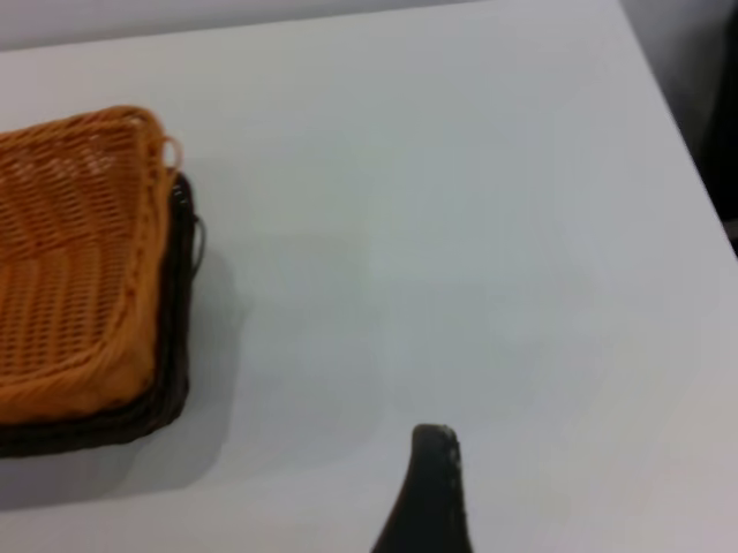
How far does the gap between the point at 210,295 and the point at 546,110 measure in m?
0.35

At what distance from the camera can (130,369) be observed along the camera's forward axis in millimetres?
396

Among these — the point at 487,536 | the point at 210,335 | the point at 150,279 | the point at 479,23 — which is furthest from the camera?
the point at 479,23

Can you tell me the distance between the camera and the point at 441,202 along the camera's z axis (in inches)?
23.55

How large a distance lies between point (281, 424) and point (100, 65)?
448 millimetres

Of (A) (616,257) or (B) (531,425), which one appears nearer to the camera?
(B) (531,425)

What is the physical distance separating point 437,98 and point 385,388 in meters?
0.30

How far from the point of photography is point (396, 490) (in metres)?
0.47

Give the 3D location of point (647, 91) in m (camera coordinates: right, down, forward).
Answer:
(0.263, -0.177, 0.654)

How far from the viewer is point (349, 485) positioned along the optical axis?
471 millimetres

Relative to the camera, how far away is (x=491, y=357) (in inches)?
20.29

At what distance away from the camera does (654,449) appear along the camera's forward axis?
0.47 meters

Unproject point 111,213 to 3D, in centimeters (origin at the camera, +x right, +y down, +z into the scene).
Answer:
(-17.9, -4.9, 50.4)

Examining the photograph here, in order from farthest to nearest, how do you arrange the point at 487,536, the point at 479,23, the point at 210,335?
the point at 479,23 → the point at 210,335 → the point at 487,536

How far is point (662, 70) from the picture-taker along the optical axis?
33.32 inches

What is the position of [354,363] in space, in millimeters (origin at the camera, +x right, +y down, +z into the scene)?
(-6, 60, 519)

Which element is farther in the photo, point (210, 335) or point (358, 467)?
point (210, 335)

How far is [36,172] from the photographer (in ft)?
1.56

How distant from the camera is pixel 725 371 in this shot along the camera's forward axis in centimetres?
49.9

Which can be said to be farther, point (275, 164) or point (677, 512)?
point (275, 164)

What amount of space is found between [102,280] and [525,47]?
0.46 m

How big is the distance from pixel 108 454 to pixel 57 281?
127 mm

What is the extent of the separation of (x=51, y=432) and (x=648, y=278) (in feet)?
1.42
